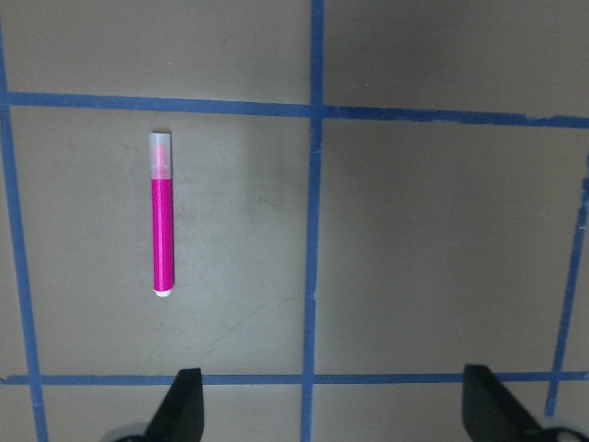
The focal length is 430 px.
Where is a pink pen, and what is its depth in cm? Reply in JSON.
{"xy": [162, 211], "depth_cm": 34.6}
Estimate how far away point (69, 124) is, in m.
0.334
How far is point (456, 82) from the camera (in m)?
0.347
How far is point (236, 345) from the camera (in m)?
0.384
